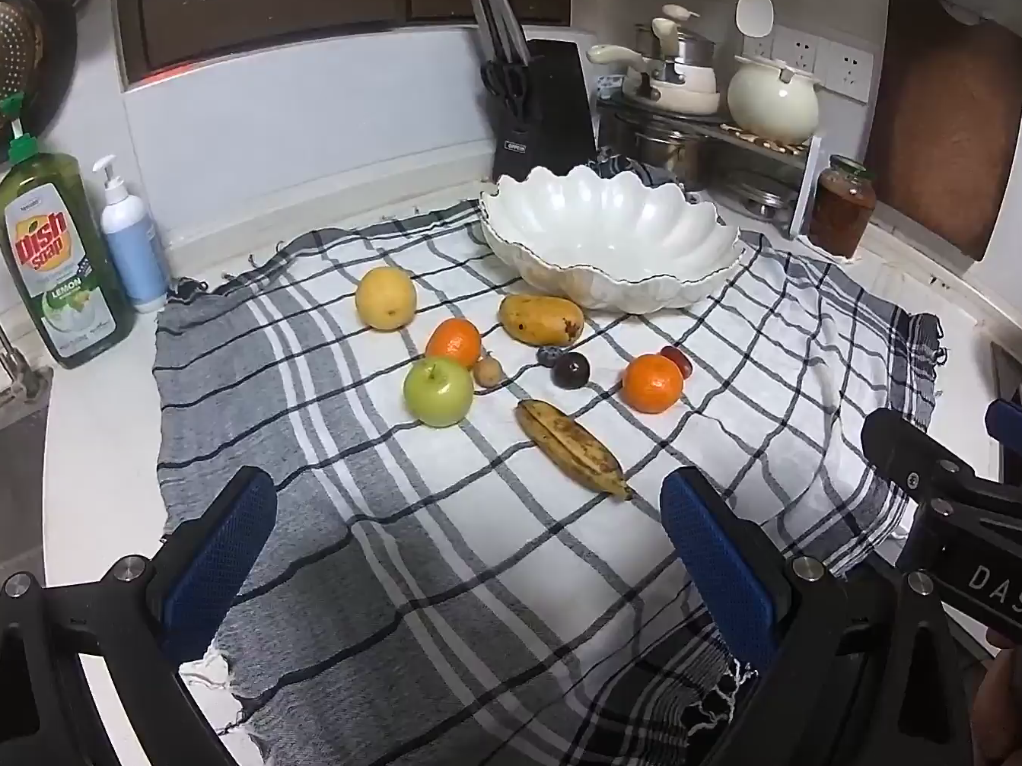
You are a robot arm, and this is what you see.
Prompt: If the dish soap bottle at pixel (82, 309) drifted to the left in the image, would it gain clearance from the banana at pixel (564, 439)?
Response: yes

Prompt: Would light from a torch held at the dish soap bottle at pixel (82, 309) have to travel left or right across the picture to reach the banana at pixel (564, 439)?
Response: right

